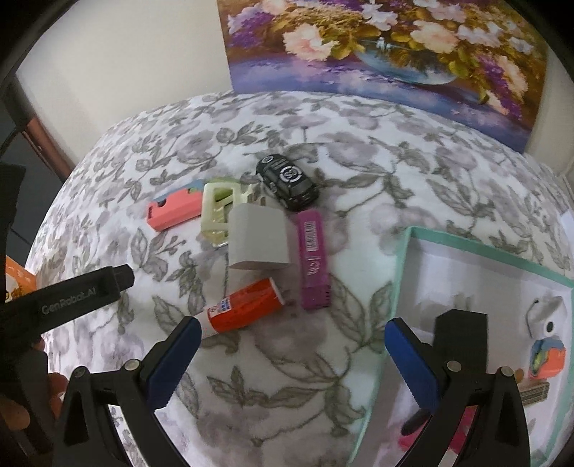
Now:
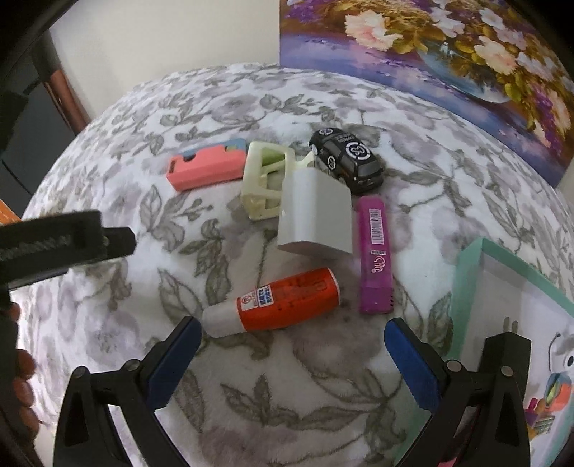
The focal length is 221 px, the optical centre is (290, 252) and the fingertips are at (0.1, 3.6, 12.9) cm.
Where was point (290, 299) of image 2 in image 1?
[241, 305]
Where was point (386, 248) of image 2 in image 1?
[320, 252]
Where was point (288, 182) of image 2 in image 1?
[232, 216]
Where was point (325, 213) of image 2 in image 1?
[258, 237]
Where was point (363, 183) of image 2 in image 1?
[299, 200]
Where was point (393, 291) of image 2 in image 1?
[329, 288]
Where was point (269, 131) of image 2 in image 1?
[223, 167]
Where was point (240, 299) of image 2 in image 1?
[209, 310]
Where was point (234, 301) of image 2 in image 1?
[206, 312]
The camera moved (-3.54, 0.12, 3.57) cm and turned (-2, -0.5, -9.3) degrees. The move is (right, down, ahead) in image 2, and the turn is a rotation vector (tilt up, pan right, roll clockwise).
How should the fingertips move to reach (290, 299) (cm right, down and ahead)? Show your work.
Same point in image 1: (241, 305)
Lens distortion: small
Corrected for the turn = (241, 305) rotated by (2, 0.5, 9.3) degrees = (236, 288)
Disparity in x = 236 - 290 = -54 px
Pixels from centre = 236 - 290 = -54 px
Depth = (focal length × move right - pixels from centre × move ahead) / disparity = (221 × (-3.54) - (-54) × 3.57) / (-54) = (-782.34 - (-192.78)) / (-54) = -589.56 / (-54) = 10.9 cm
Right of the camera = (x - centre x) × depth / focal length = (290 - 290) × 10.9 / 221 = 0.0 cm
Down from the camera = (y - centre y) × depth / focal length = (299 - 252) × 10.9 / 221 = 2.3 cm
Offset = (right, down, depth) - fingertips = (0.0, 2.3, 10.9) - (0.1, 3.6, 12.9) = (-0.1, -1.3, -2.0) cm
If I closed now, would that point be between the fingertips? maybe
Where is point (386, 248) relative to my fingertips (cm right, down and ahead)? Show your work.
Same point in image 1: (320, 252)
Lens distortion: too large to triangulate
Depth ≈ 12.7 cm
Right of the camera ≈ 5.9 cm
Down from the camera ≈ -0.3 cm
Offset = (right, down, depth) - fingertips = (5.9, -0.3, 12.7) - (0.1, 3.6, 12.9) = (5.8, -3.9, -0.2) cm
If I closed now, would that point be between the fingertips? no
